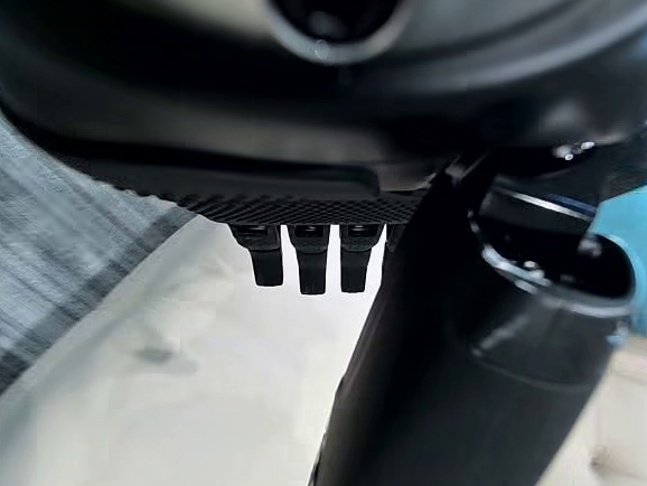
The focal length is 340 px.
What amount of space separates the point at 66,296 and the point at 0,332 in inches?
4.05

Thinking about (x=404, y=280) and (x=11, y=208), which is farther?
(x=11, y=208)

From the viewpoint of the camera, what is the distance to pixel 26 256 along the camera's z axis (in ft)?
2.026

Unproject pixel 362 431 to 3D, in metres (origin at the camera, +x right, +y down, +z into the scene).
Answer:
(0.007, 0.035, 0.061)

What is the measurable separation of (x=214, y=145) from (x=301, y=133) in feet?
0.047

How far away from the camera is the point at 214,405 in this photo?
0.285 meters

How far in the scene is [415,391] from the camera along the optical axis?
0.053m

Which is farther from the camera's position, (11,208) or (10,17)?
(11,208)

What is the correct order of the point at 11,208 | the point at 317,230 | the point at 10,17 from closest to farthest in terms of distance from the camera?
the point at 10,17 → the point at 317,230 → the point at 11,208

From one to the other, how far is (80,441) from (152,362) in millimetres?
64

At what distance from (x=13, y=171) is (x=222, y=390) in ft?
1.994

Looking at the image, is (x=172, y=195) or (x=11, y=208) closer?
(x=172, y=195)

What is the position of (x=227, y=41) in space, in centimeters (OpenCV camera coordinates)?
(-1.2, -2.6, 4.5)

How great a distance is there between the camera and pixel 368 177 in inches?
2.42

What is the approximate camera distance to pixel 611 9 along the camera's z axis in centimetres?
4.0

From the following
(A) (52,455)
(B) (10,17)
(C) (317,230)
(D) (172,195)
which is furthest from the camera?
(A) (52,455)

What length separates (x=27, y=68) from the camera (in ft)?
0.162

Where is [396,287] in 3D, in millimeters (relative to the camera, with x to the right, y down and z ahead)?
(13, 8, 59)

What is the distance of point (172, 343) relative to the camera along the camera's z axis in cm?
27.4

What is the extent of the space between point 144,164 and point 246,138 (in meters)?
0.021

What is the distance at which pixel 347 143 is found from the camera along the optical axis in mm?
55

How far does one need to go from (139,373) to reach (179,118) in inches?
10.39

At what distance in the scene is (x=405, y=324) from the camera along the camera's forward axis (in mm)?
55
